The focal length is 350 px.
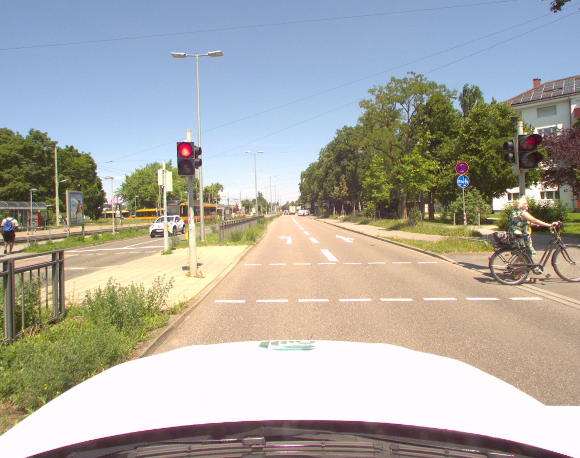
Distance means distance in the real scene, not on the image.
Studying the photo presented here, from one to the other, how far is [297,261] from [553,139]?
32885 millimetres

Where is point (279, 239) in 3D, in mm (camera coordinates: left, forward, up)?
(613, 18981, -511)

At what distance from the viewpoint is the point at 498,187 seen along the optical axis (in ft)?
95.3

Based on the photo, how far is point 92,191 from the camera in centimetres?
6581

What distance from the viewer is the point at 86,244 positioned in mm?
19064

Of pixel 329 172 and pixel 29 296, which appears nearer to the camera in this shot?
pixel 29 296

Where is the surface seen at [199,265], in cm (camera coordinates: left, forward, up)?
(249, 955, -97)

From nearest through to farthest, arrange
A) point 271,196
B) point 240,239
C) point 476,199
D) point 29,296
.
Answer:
point 29,296 < point 240,239 < point 476,199 < point 271,196

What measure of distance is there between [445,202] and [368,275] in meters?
26.5

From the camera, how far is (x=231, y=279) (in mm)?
7730

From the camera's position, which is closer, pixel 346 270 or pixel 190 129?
pixel 190 129

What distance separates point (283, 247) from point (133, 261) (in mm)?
5825

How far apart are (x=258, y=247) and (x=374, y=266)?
6.26 metres

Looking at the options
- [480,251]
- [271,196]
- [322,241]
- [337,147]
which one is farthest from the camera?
[271,196]

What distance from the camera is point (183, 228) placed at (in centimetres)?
2685

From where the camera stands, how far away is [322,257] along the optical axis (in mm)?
11091

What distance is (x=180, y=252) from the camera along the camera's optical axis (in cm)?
1286

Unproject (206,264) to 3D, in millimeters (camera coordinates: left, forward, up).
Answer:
(2288, 9554, -954)

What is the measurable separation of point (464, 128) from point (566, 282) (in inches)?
1070

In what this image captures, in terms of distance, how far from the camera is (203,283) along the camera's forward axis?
7167 millimetres

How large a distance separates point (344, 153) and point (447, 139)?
24065 millimetres

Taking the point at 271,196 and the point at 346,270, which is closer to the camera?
the point at 346,270

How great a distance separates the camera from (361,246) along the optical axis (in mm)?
14199
